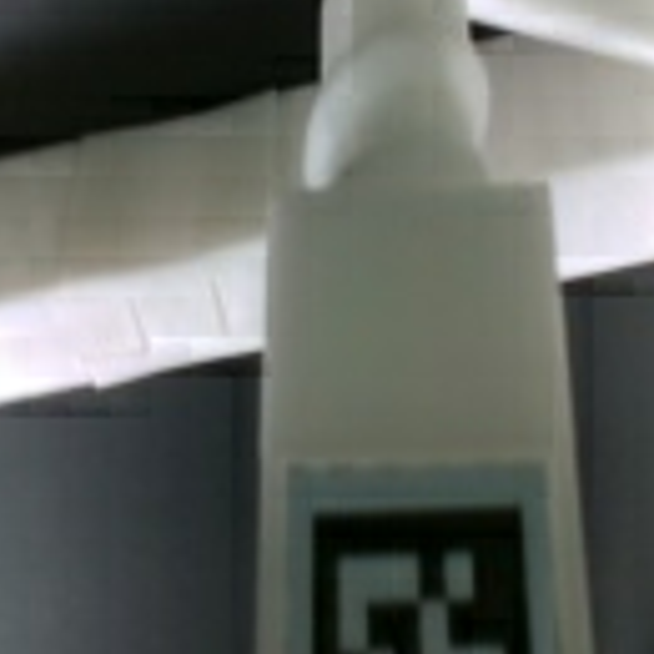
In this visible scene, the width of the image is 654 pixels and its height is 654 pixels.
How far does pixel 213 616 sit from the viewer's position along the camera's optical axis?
318 mm

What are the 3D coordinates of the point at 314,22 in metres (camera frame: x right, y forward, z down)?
(-0.003, 0.195, -0.042)

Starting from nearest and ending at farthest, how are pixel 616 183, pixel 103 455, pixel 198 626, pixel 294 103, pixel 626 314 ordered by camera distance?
pixel 616 183 < pixel 294 103 < pixel 626 314 < pixel 103 455 < pixel 198 626

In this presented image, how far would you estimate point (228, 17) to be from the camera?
0.638ft

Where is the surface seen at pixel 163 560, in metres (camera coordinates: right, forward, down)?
(-0.061, 0.301, 0.049)

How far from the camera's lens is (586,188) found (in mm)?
177

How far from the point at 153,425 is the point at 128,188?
0.247 feet

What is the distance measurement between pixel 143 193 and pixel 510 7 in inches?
3.68

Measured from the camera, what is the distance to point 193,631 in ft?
1.065

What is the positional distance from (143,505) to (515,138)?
0.162m

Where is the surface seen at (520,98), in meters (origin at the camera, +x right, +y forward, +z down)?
(0.046, 0.185, -0.030)

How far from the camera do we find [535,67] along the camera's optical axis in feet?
0.616

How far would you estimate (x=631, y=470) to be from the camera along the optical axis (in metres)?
0.277

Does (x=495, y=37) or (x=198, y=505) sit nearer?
(x=495, y=37)

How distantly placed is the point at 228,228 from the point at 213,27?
0.029m

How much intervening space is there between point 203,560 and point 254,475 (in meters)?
0.037

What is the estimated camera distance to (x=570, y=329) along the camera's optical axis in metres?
0.244

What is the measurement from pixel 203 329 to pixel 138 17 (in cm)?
4.5

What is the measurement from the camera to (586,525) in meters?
0.291

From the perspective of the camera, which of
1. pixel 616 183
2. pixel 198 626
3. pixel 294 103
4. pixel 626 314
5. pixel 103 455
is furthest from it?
pixel 198 626

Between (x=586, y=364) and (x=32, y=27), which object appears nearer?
(x=32, y=27)

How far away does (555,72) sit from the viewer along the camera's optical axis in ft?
0.611
